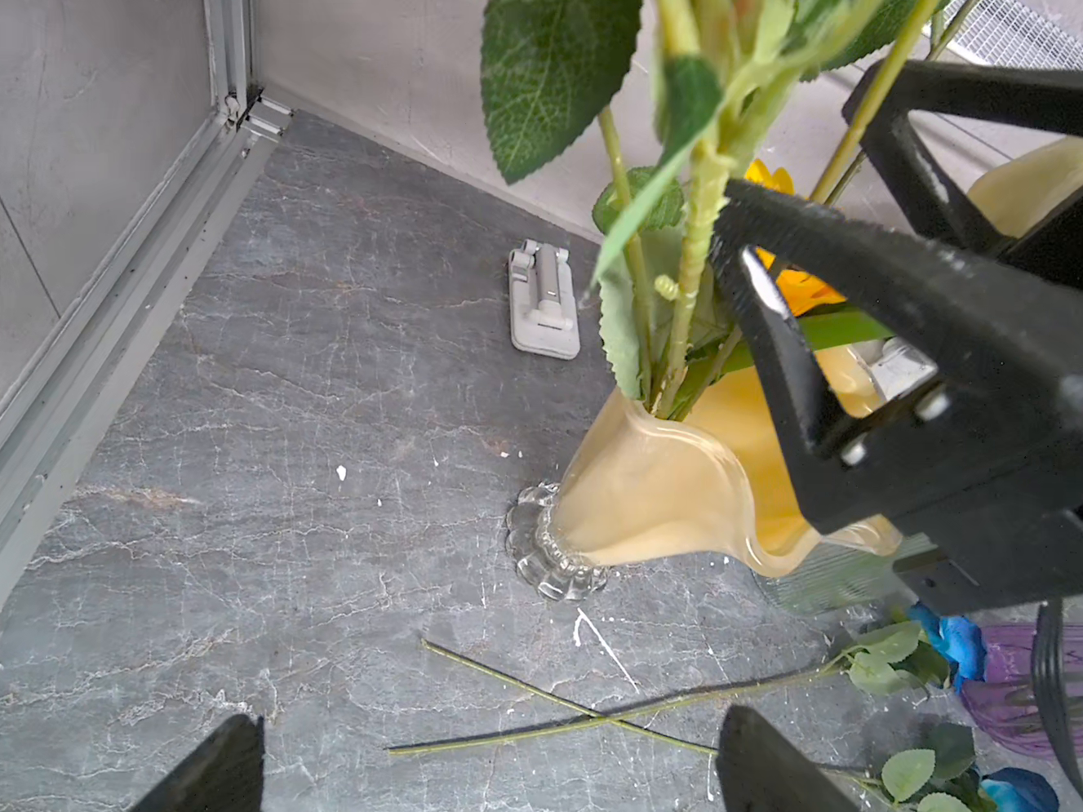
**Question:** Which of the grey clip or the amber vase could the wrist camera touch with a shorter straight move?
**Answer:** the amber vase

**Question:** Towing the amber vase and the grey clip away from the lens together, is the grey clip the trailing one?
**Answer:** no

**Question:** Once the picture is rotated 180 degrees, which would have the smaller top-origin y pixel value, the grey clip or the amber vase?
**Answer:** the amber vase

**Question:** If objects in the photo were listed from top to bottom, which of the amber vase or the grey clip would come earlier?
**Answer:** the grey clip

